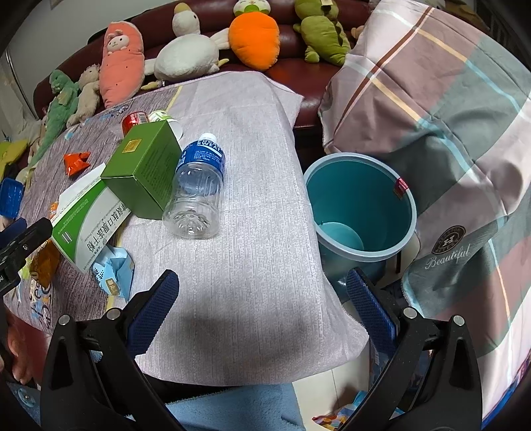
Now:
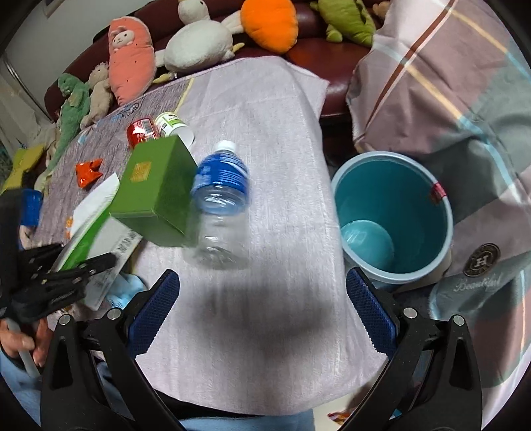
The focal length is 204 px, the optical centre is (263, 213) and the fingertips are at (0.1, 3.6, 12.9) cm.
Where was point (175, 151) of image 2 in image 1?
[163, 132]
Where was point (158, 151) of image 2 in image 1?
[148, 131]
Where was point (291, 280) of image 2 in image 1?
[270, 246]
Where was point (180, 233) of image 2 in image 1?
[160, 209]
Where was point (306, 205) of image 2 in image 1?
[282, 186]
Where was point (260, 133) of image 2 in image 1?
[242, 131]
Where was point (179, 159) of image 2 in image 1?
[165, 140]
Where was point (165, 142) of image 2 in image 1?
[155, 125]
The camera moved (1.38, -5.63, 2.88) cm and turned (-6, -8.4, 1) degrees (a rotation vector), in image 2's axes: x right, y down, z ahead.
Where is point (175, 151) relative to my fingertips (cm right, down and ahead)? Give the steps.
Same point in image 1: (163, 132)
Lens distortion: too large to triangulate
Depth ≈ 19.5 cm
Right of the camera ≈ -9.3 cm
Down from the camera ≈ -6.7 cm
From the fingertips = (right, down, depth) - fingertips = (-9.3, -6.7, 19.5) - (0.1, 3.6, 12.9) = (-9.4, -10.3, 6.6) cm
Would closing now pinch that exact spot? no
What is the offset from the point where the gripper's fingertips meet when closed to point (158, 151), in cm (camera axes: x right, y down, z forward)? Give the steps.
Same point in image 1: (148, 131)
Lens distortion: too large to triangulate
Depth ≈ 18.9 cm
Right of the camera ≈ -11.1 cm
Down from the camera ≈ -6.6 cm
From the fingertips = (right, down, depth) - fingertips = (-11.1, -6.6, 18.9) - (0.1, 3.6, 12.9) = (-11.2, -10.2, 6.0) cm
Would closing now pinch that exact spot? no
